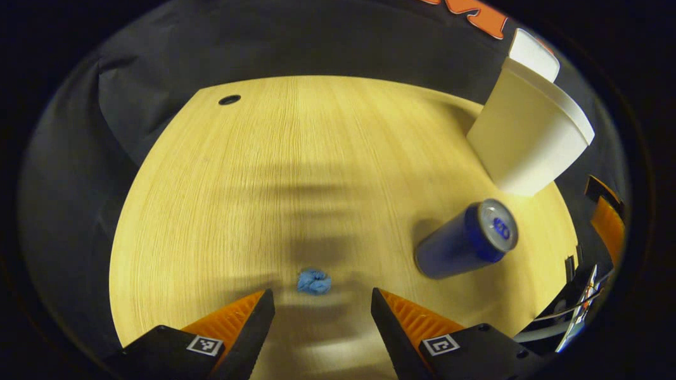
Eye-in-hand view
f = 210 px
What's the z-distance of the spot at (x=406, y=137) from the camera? around 33.2 centimeters
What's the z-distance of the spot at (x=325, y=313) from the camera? around 15.8 centimeters
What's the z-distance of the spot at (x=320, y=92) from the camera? around 39.7 centimeters
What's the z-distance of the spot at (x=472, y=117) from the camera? around 46.7 centimeters
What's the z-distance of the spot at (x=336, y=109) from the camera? around 35.7 centimeters
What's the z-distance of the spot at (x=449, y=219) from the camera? around 24.1 centimeters
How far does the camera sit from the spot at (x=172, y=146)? around 26.1 centimeters
